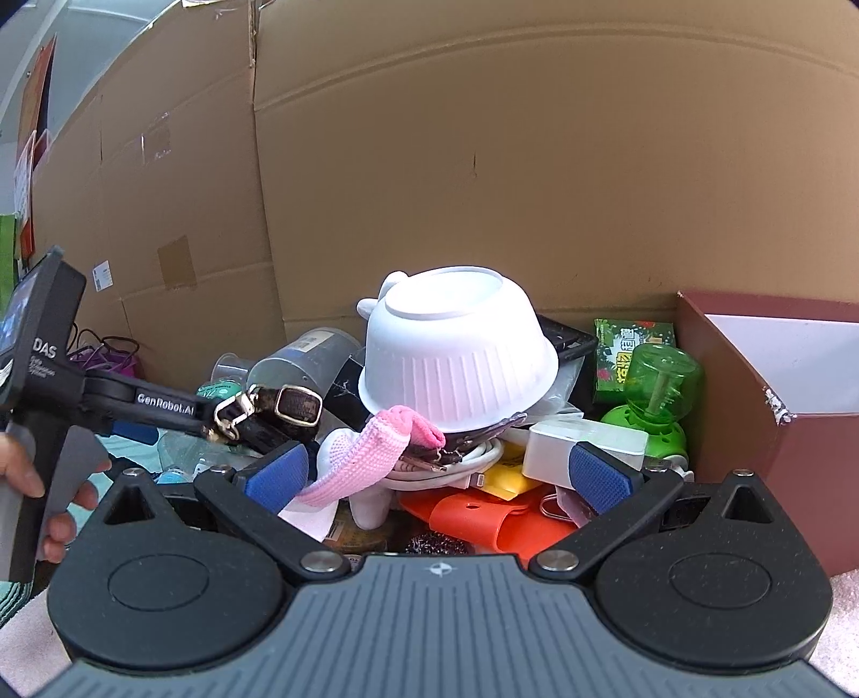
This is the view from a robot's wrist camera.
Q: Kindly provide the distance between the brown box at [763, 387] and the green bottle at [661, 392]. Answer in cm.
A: 8.7 centimetres
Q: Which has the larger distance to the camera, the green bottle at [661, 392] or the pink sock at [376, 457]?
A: the green bottle
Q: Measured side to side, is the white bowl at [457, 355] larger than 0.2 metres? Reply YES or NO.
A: NO
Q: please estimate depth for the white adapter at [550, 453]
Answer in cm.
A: 17.2 centimetres
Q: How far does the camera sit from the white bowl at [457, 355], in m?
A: 0.186 metres
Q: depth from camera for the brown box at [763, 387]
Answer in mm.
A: 120 millimetres
